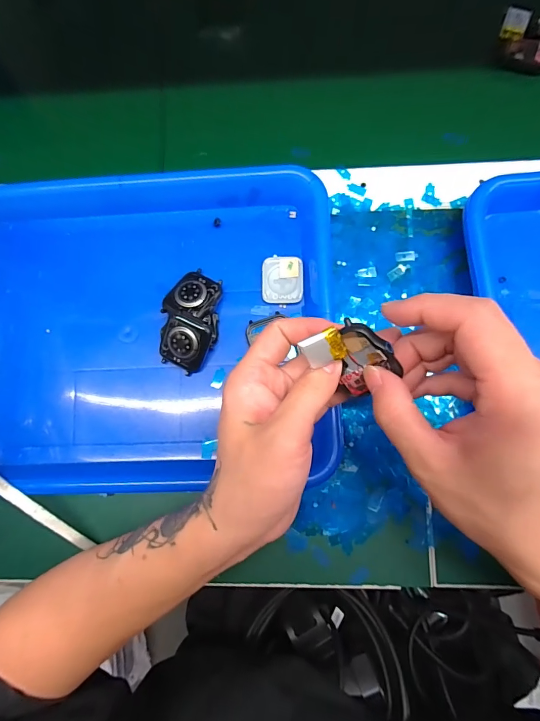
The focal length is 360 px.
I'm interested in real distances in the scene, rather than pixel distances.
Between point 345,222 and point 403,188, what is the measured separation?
0.059 meters

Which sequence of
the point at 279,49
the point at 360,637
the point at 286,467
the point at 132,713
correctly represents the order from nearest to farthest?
the point at 286,467 → the point at 132,713 → the point at 360,637 → the point at 279,49

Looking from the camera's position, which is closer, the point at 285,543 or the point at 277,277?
the point at 285,543

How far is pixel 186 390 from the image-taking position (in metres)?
0.295

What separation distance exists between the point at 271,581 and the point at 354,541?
70 mm

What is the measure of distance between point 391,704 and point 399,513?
6.46 inches

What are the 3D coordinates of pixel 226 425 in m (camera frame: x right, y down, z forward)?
(-0.024, 0.036, 0.196)

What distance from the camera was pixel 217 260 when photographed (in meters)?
0.314

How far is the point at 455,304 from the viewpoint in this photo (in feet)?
0.534

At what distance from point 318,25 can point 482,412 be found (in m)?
1.004

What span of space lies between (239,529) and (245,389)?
0.242 feet

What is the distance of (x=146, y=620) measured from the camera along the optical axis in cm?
21.9

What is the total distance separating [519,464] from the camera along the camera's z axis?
0.488 ft

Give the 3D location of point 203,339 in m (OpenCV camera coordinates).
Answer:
(-0.052, -0.016, 0.279)

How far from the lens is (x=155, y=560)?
198mm

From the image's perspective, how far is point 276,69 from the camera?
87.4 centimetres

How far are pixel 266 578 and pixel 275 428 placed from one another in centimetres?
15.9

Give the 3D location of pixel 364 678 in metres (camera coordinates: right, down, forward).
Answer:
(0.077, 0.261, 0.290)

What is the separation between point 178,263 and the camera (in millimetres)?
314

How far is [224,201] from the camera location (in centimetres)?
31.1

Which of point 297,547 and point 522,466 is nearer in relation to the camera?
point 522,466

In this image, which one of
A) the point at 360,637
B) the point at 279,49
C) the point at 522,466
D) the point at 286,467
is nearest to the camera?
the point at 522,466

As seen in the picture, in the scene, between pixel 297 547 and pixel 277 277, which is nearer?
pixel 297 547
